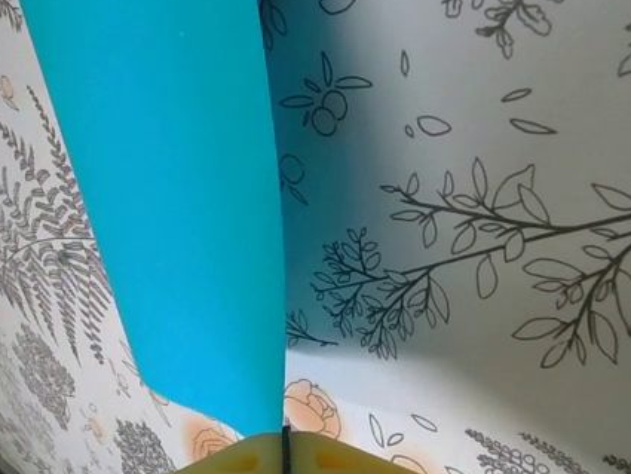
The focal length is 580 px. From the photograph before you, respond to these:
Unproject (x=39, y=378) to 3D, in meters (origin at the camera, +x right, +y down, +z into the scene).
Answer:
(-0.134, 0.069, 0.273)

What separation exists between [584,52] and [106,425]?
0.733 ft

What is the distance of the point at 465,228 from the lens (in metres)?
0.09

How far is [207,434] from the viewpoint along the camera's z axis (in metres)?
0.17

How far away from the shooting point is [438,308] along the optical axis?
0.10 m

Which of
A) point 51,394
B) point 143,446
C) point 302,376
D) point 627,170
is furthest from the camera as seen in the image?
point 51,394

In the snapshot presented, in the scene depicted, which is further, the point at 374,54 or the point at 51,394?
the point at 51,394

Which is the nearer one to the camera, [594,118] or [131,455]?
[594,118]

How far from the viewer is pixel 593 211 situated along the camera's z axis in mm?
75

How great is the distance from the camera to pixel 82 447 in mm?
267

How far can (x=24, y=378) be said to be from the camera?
0.29m

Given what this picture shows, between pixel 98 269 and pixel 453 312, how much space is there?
4.90 inches

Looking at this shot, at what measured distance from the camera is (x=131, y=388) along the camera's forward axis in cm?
19.8

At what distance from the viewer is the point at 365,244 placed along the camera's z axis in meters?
0.10

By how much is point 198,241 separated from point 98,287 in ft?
0.31

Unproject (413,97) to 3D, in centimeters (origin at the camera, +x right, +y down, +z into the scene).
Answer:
(1.4, -2.0, 8.5)

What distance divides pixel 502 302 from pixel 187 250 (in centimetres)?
5.7

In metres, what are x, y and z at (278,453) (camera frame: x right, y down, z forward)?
(-0.005, 0.030, 0.080)

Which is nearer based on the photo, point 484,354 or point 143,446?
point 484,354

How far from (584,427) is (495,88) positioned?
0.05 metres

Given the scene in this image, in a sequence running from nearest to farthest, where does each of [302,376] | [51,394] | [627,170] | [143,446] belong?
[627,170] → [302,376] → [143,446] → [51,394]

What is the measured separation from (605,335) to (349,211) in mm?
43

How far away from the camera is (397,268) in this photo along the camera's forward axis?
99 mm
